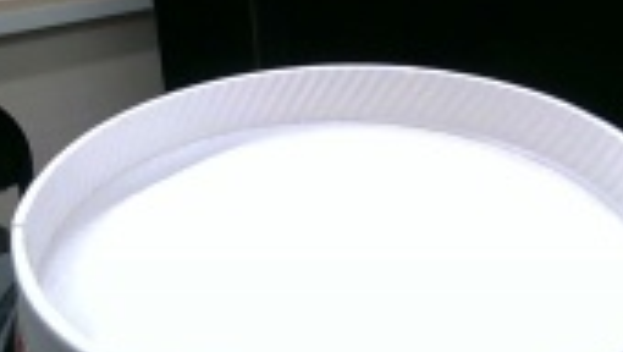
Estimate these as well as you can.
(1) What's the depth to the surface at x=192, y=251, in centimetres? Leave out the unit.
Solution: 9
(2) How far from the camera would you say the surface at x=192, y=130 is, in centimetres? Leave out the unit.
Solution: 11
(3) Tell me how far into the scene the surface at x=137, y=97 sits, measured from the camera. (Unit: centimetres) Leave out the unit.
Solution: 175
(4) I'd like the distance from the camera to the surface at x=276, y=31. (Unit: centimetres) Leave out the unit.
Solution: 148
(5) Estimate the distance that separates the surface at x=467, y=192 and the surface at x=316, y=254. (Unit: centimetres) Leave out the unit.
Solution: 2
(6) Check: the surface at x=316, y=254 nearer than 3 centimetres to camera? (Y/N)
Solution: N
